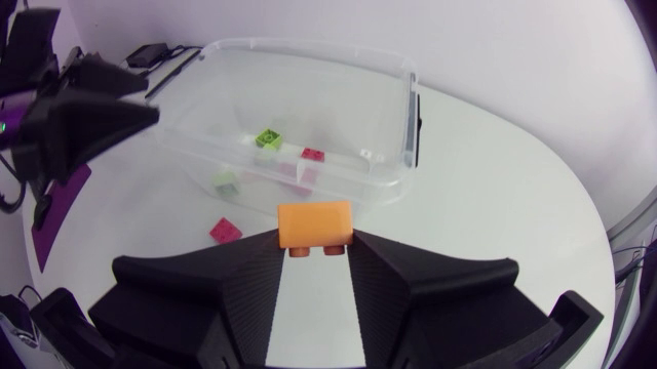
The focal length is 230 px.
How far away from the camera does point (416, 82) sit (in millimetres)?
214

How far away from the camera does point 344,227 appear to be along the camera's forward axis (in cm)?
9.7

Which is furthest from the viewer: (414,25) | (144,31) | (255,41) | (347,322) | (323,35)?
(144,31)

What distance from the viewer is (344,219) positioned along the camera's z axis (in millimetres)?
98

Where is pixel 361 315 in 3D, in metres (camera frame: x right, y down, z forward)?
(0.016, 0.054, 0.075)

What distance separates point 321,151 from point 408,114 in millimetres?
200

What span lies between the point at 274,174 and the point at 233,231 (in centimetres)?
16.5

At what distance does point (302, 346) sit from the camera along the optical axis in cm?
21.5

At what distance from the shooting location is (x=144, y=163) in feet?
1.257

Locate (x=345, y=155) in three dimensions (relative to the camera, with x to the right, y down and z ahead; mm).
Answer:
(42, -28, 373)

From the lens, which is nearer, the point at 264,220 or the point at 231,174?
the point at 231,174

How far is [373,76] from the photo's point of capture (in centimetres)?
25.8

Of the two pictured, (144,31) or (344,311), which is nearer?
(344,311)

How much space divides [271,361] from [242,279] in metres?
0.249

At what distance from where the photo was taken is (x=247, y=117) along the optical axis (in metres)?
0.373

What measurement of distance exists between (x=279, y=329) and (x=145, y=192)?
1.093 ft

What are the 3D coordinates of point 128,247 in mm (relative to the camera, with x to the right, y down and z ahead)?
(-320, 126, 280)

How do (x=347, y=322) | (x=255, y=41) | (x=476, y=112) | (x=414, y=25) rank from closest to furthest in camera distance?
1. (x=347, y=322)
2. (x=255, y=41)
3. (x=414, y=25)
4. (x=476, y=112)

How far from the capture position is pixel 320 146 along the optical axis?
374 mm

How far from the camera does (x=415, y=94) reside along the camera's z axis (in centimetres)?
20.7

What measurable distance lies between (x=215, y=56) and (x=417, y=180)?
357mm

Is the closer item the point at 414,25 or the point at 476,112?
the point at 414,25

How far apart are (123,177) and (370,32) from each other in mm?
631
